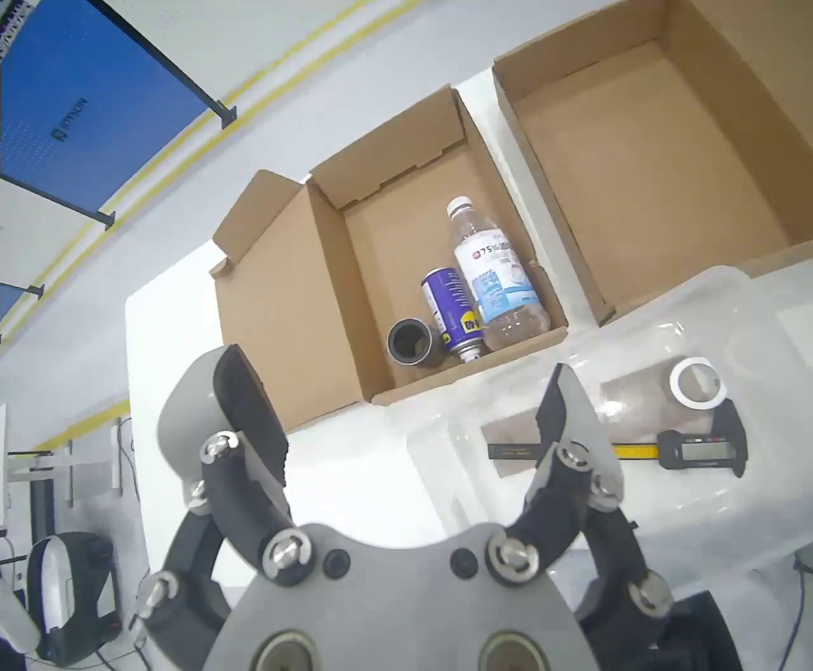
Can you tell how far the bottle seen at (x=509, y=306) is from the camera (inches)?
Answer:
The camera is 11.3in from the bottle seen at (x=509, y=306).
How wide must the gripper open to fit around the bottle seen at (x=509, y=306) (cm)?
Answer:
The bottle seen at (x=509, y=306): about 5.5cm.
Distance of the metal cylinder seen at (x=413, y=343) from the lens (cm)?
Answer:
It's 33.7cm away.
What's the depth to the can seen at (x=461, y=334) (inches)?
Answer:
12.7in, roughly.
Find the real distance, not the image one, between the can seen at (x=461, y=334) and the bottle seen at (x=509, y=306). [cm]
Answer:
About 5.9cm, straight-line.
